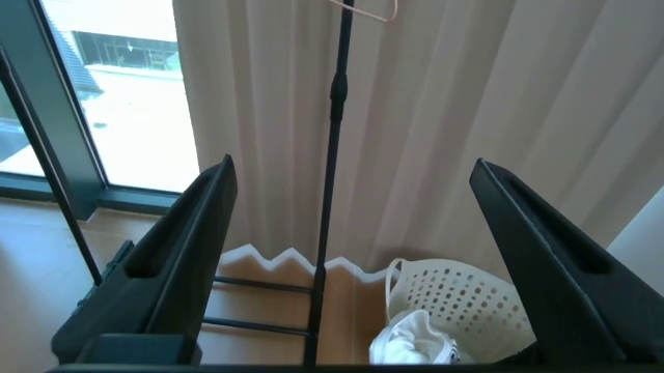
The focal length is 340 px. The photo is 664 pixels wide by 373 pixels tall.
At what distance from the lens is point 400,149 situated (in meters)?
1.00

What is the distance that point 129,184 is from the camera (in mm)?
1492

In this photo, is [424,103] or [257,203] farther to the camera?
[257,203]

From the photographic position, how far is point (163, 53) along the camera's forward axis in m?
1.15

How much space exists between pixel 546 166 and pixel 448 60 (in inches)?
18.35

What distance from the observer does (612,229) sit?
1.11 m

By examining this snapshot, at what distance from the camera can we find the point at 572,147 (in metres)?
0.98

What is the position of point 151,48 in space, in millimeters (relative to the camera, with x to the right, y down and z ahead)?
(-614, -477, 1145)

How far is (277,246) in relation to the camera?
1.28m

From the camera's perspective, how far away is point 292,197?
1.19 m

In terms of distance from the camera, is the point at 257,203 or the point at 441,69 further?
the point at 257,203

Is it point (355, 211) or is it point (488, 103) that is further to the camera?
point (355, 211)

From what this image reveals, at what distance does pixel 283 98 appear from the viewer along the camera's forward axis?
969 millimetres

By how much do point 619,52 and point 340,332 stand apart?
1.13m

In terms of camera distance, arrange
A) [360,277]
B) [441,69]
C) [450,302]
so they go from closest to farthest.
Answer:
[441,69]
[450,302]
[360,277]

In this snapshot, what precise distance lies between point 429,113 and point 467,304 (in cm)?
61.5

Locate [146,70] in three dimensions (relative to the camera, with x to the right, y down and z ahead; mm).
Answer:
(-657, -414, 1193)

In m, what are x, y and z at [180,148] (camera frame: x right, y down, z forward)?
(-0.615, -0.156, 1.371)

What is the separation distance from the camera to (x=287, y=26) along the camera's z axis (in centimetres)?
85.1

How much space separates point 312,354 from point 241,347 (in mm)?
237

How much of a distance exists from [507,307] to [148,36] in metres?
1.42

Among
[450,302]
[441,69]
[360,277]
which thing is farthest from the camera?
[360,277]

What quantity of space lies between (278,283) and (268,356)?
29.4cm
